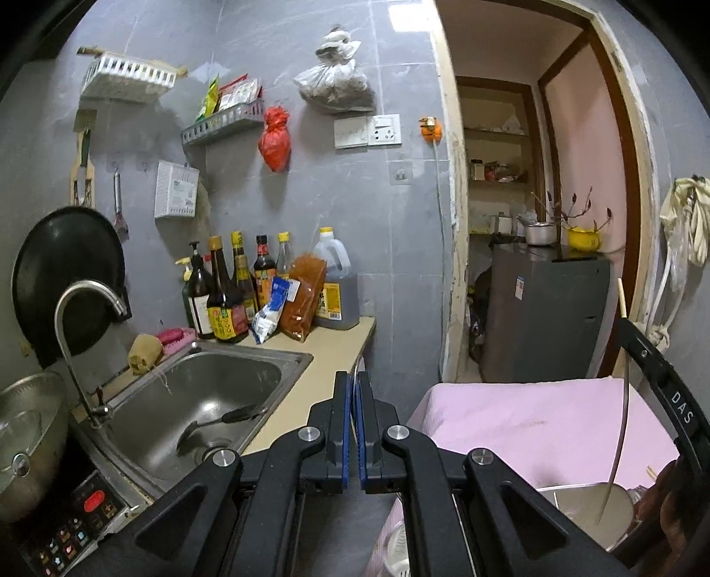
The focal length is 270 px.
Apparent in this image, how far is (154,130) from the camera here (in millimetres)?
487

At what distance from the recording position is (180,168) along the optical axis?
555 millimetres

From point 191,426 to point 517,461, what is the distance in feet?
1.99

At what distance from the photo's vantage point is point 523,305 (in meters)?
1.00

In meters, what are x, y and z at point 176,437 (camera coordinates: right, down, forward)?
(-0.393, 0.291, 0.478)

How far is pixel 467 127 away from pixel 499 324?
55.20 inches

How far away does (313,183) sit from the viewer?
0.67m

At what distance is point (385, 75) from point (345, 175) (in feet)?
1.05

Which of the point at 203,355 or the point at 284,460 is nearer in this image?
the point at 284,460

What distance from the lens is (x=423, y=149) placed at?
577 millimetres

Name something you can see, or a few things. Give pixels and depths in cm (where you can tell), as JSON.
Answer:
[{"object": "metal bowl", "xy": [590, 506]}, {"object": "black pan", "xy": [67, 284]}, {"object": "dark ladle", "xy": [226, 418], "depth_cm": 41.5}, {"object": "pink table", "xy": [524, 422], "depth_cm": 31.7}, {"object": "tap", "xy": [61, 326]}, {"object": "steel sink", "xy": [195, 400], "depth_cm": 57.8}]

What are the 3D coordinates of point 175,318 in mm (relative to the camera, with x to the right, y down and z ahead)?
(-508, 26, 678)

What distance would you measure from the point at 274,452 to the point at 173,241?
2.615ft

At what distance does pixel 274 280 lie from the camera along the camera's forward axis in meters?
0.72

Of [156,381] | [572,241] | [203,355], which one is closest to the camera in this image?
[156,381]

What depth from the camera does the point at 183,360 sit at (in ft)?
1.90

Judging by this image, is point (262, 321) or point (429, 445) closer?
point (429, 445)

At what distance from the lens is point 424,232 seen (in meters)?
0.65
